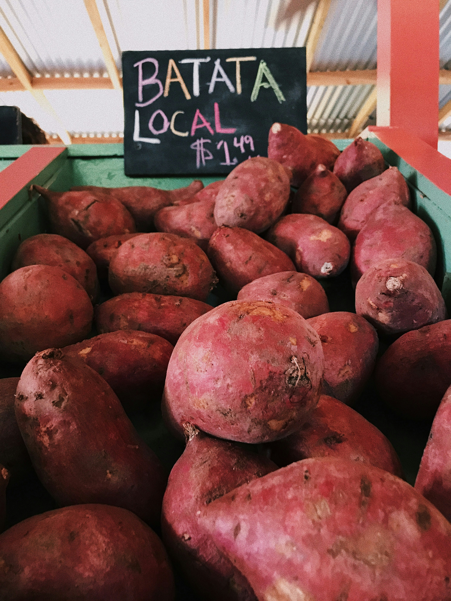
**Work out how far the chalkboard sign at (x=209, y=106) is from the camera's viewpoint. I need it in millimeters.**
796 mm

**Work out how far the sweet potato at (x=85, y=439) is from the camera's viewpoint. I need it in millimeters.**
406 mm

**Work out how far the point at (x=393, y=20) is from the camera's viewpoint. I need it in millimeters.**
747 mm

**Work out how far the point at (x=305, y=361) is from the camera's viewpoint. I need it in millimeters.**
392 mm

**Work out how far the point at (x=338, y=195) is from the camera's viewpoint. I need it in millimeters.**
655 mm

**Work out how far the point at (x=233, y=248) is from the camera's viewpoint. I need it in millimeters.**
586 mm

